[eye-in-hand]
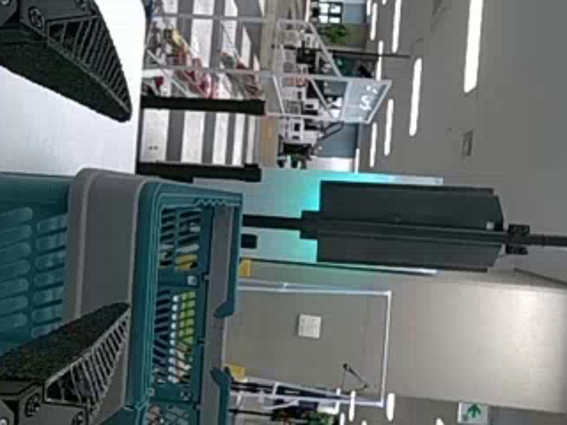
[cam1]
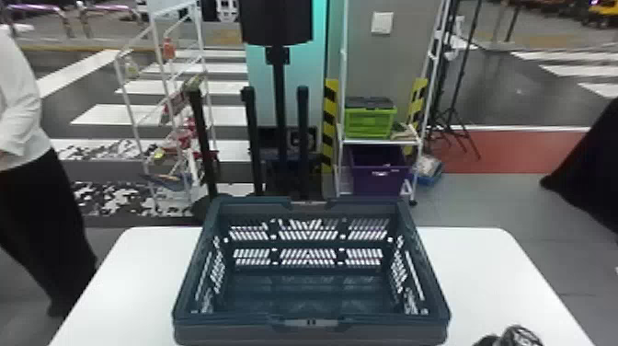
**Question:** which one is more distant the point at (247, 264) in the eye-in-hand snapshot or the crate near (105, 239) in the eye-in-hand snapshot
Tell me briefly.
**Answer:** The point at (247, 264) in the eye-in-hand snapshot is the more distant one.

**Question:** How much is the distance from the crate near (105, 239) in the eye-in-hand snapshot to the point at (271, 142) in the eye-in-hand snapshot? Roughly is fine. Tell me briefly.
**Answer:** roughly 15 ft

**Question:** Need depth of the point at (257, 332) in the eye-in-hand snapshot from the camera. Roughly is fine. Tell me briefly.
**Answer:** Close to 7 ft.

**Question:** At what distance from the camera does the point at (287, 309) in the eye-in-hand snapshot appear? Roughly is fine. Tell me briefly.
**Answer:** Close to 7 ft.

